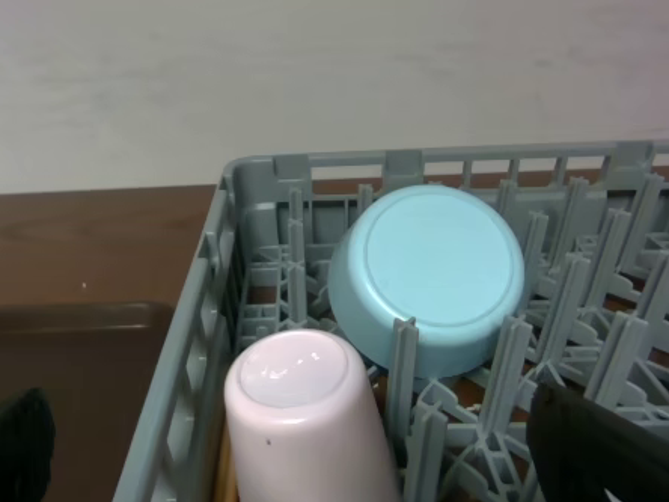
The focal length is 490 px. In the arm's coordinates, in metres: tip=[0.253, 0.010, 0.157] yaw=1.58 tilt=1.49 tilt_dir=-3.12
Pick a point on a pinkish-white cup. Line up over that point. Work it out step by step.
Pinkish-white cup: at (311, 454)
Where the gripper would land: below the picture
Gap right in the picture ≈ 0.005 m
Gap up in the picture ≈ 0.049 m
Picture right, in the arm's axes = (cos(yaw), sin(yaw)) = (cos(1.58), sin(1.58)) = (-0.009, 1.000)
Picture up, in the arm's axes = (-sin(yaw), cos(yaw)) = (-1.000, -0.009)
Move = gap right × picture right + gap up × picture up = 0.005 × (-0.009, 1.000) + 0.049 × (-1.000, -0.009) = (-0.049, 0.005) m
Goal = tip + move = (0.253, 0.010) + (-0.049, 0.005) = (0.204, 0.015) m
Distance to move = √((-0.049)² + 0.005²) = 0.049 m
Lined up to begin with (within 0.02 m)? 0.049 ≥ 0.02, so no
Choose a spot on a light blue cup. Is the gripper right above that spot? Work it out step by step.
Light blue cup: at (425, 264)
Where the gripper would land: below the picture
Gap right in the picture ≈ 0.074 m
Gap up in the picture ≈ 0.163 m
Picture right, in the arm's axes = (cos(yaw), sin(yaw)) = (cos(1.58), sin(1.58)) = (-0.009, 1.000)
Picture up, in the arm's axes = (-sin(yaw), cos(yaw)) = (-1.000, -0.009)
Move = gap right × picture right + gap up × picture up = 0.074 × (-0.009, 1.000) + 0.163 × (-1.000, -0.009) = (-0.164, 0.073) m
Goal = tip + move = (0.253, 0.010) + (-0.164, 0.073) = (0.089, 0.083) m
Distance to move = √((-0.164)² + 0.073²) = 0.180 m
Lined up (within 0.02 m)? 0.180 ≥ 0.02, so no
